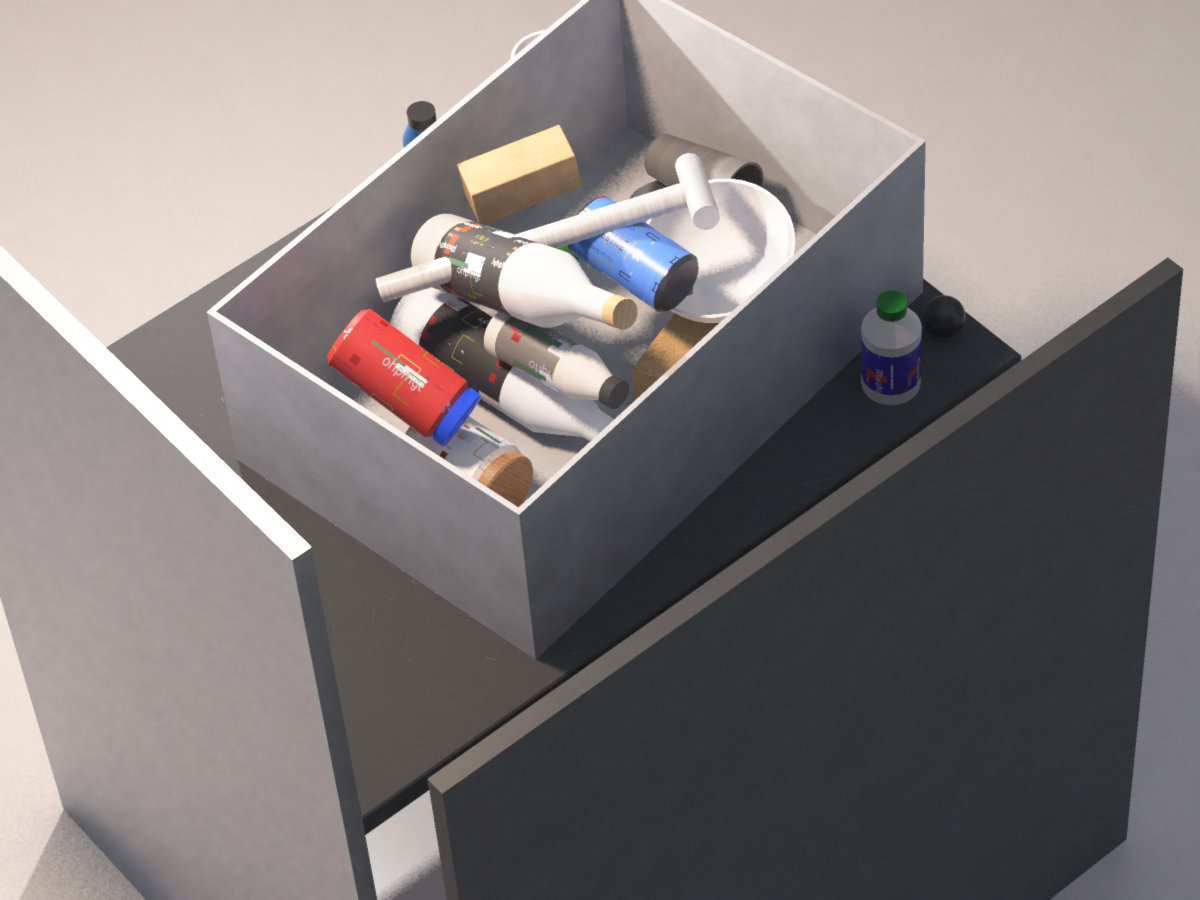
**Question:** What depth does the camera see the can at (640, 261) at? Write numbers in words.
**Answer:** Three hundred fifty-four centimetres

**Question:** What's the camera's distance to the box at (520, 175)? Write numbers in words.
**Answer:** Three hundred fifty-eight centimetres

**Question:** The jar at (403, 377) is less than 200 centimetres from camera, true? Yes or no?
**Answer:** No

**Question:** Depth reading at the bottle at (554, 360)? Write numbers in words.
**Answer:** Three hundred fifty-one centimetres

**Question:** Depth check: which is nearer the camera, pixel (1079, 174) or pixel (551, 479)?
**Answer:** Pixel (551, 479)

